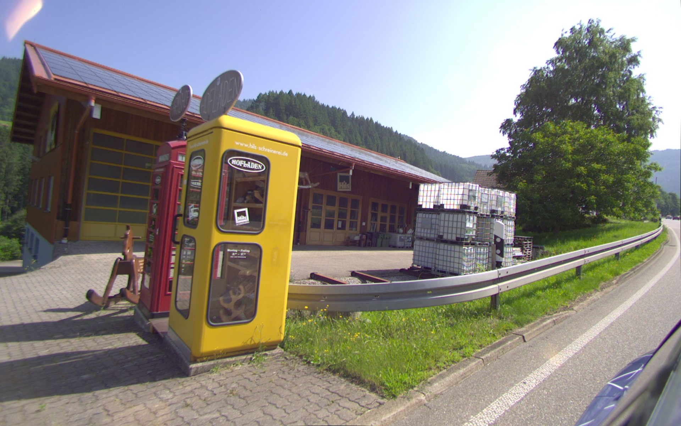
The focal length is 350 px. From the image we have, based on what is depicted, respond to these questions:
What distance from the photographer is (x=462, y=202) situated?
43.3 feet

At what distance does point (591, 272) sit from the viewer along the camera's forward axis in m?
7.74

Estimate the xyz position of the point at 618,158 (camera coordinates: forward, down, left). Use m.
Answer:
(25.29, -3.52, -20.27)

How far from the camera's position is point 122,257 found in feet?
20.9

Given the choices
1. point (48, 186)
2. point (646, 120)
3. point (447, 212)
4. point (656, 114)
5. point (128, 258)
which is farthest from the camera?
point (656, 114)

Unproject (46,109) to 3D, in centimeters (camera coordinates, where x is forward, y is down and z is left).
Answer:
(1947, -530, 1601)

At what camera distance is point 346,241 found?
81.4 feet

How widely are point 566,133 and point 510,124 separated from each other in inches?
544

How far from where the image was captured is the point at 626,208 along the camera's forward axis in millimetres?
23818

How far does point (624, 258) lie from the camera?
33.1 feet

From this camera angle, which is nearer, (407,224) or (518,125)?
(407,224)

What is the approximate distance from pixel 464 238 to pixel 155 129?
552 inches

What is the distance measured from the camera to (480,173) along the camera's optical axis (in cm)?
4747

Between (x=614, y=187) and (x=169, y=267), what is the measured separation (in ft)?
100

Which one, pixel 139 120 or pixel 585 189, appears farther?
pixel 585 189

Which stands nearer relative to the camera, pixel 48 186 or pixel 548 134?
pixel 48 186

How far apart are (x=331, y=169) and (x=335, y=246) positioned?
503 cm

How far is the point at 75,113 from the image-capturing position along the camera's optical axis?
13931mm

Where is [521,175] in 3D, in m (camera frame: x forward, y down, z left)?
(26.85, -2.45, -14.19)

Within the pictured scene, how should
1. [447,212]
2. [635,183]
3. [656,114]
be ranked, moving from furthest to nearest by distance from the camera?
[656,114]
[635,183]
[447,212]

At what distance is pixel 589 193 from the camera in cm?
2384

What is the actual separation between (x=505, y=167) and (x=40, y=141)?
1266 inches

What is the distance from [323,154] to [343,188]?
717 centimetres
